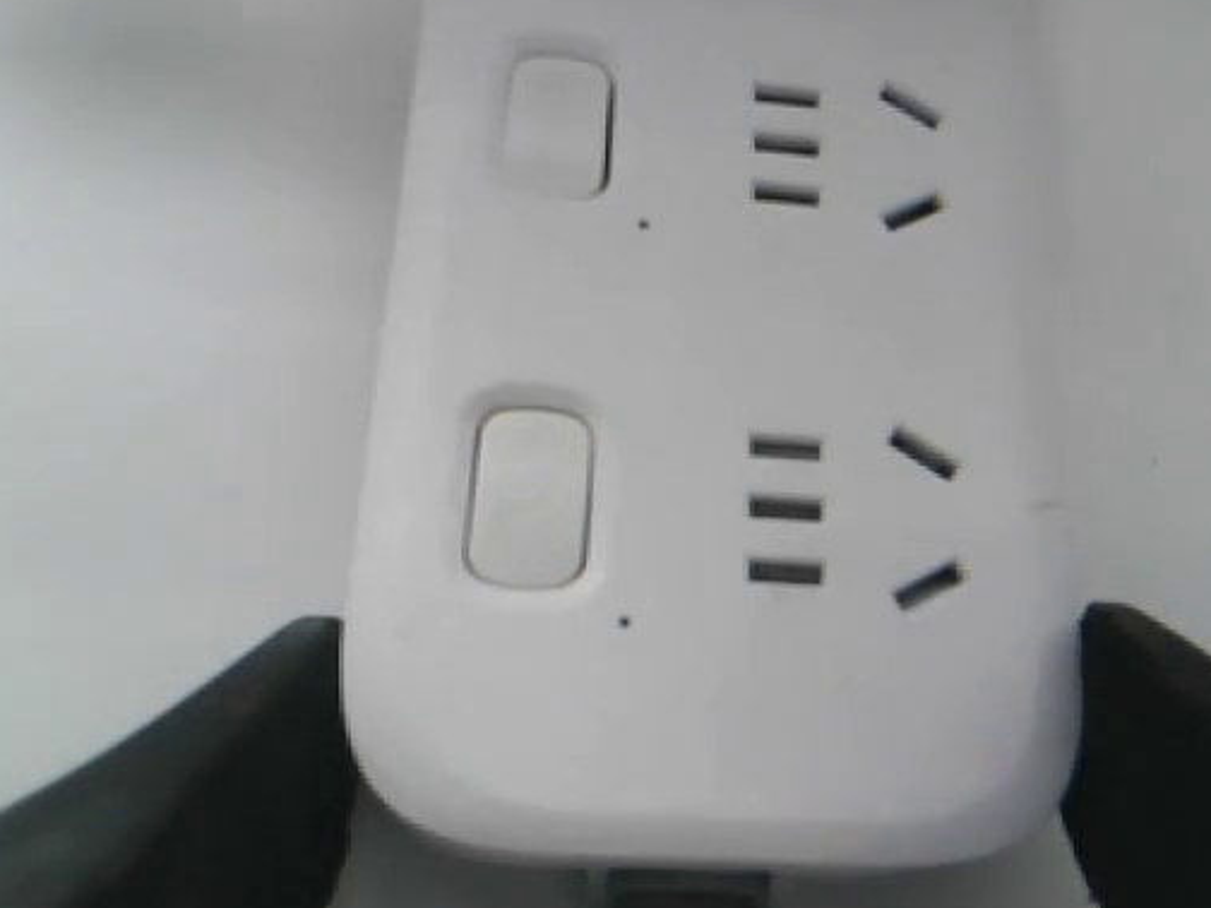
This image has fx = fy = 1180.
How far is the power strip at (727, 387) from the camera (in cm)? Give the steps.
Physical span ≈ 6.9 cm
Edges: (378, 387), (1044, 387)
Span in pixels = 1044 - 378 = 666 px
Distance from the camera = focal length × physical span / span in pixels = 1180 × 6.9 / 666 = 12.2 cm
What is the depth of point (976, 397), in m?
0.124
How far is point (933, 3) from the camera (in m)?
0.140
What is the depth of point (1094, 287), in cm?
16.4
